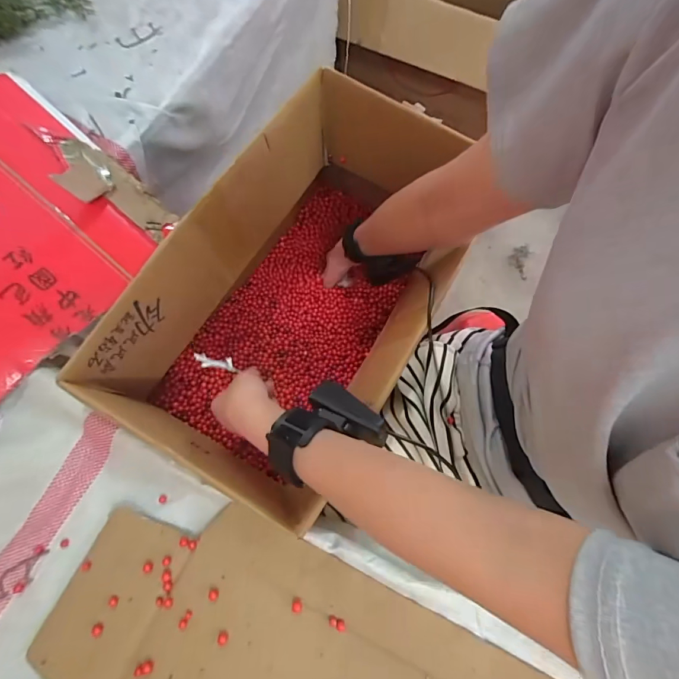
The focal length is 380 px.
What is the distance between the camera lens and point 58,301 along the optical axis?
1.301ft

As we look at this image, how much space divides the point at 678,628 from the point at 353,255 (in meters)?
0.430

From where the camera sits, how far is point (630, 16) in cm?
15.6

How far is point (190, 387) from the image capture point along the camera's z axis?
484 mm

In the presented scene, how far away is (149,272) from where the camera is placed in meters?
0.376

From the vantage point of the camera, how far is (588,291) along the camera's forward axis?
0.180 m

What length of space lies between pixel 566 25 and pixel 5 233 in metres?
0.503

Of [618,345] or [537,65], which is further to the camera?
[537,65]

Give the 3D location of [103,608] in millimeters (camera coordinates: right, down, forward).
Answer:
(-209, 239, 341)

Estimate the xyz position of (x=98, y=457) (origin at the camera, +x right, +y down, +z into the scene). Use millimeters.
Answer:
(-237, 117, 378)

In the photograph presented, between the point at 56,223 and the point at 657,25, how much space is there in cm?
49.7

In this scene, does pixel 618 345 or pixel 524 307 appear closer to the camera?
pixel 618 345

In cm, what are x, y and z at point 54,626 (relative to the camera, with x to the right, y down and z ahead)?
(-25.2, 25.4, 33.9)

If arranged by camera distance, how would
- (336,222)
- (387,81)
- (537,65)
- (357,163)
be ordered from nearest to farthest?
(537,65) → (357,163) → (336,222) → (387,81)

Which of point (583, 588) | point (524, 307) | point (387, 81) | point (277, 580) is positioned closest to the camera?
point (583, 588)

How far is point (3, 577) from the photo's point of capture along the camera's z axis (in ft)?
1.154

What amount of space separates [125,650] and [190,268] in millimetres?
360

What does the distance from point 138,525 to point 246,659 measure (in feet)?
0.504

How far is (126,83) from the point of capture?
1.651 feet

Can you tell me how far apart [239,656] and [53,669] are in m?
0.158

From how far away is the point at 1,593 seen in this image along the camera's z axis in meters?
0.348

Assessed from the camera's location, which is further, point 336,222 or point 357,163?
point 336,222

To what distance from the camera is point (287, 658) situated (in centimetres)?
33.4
